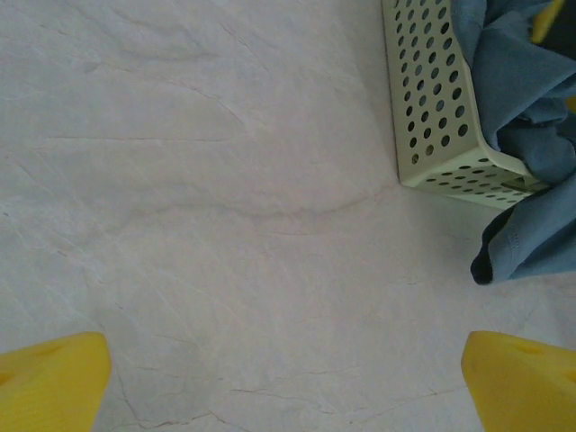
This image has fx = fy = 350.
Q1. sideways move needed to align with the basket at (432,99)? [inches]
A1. Approximately 5 in right.

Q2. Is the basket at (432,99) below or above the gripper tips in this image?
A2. The basket at (432,99) appears above the gripper tips in the image.

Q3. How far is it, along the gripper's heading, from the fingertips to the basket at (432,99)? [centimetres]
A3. Roughly 21 cm.

